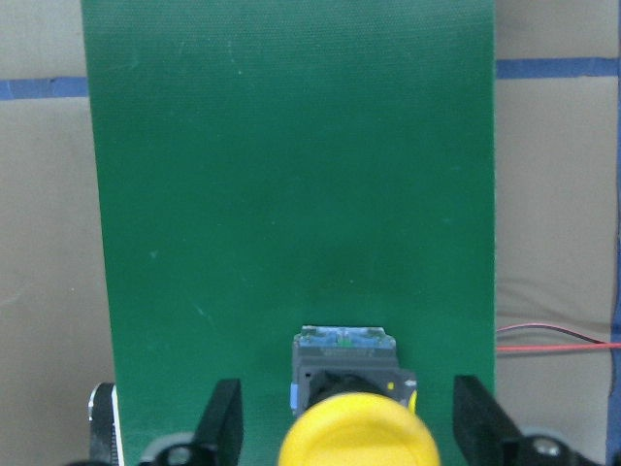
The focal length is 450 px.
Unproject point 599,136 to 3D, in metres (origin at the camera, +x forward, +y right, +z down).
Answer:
(0.238, 0.152, -0.051)

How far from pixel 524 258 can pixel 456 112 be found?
118 mm

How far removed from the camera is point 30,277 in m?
0.246

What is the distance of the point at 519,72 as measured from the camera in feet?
0.769

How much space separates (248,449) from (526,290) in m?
0.167

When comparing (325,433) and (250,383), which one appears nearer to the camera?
(325,433)

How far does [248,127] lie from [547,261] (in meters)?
0.179

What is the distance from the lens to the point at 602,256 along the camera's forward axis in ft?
0.804

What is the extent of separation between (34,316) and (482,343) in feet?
0.758

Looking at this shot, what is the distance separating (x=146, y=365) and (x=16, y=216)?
131mm

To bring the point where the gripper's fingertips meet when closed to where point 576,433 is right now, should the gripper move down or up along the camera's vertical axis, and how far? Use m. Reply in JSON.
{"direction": "down", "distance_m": 0.057}

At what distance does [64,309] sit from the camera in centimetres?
24.8

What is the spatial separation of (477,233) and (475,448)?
0.076m

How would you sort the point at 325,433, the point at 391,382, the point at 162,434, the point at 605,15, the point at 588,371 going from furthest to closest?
the point at 588,371 > the point at 605,15 > the point at 162,434 > the point at 391,382 > the point at 325,433

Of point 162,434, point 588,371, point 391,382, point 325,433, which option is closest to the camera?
point 325,433

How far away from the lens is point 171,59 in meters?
0.162

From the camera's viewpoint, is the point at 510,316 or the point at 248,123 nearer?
the point at 248,123

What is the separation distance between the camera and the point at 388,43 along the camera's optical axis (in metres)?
0.162

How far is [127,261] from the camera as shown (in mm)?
170

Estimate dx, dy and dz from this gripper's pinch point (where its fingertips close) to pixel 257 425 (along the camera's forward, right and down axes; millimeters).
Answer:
(18, -33, 18)

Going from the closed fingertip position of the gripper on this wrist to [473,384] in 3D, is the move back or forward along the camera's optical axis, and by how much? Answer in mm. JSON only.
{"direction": "back", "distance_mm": 19}

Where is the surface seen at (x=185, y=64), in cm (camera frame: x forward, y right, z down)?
(16.2, -4.6, -6.1)

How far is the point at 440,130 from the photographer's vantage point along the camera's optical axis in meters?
0.165

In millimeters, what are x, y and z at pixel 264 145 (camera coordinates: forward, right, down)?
(166, -18, -32)

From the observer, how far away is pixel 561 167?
0.787 ft

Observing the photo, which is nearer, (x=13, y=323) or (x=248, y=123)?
(x=248, y=123)

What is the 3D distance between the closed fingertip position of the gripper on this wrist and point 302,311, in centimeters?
3.4
